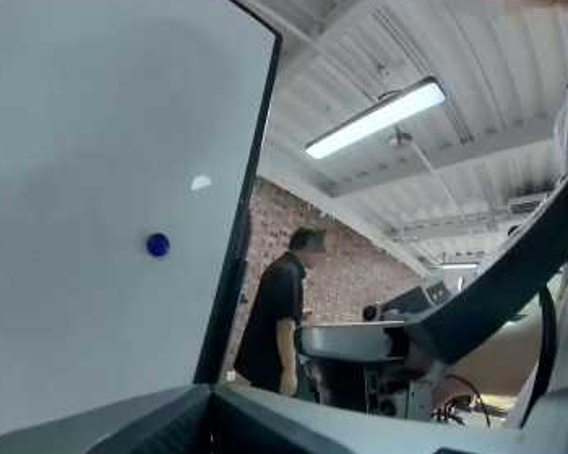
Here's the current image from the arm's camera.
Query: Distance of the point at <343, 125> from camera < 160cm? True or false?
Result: False
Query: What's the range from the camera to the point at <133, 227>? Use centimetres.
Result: 28.2cm
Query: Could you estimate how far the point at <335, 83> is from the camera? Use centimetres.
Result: 221.6cm
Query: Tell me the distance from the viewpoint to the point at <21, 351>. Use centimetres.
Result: 15.1cm
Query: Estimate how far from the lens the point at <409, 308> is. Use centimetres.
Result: 25.5cm
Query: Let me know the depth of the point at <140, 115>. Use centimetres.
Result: 31.0cm
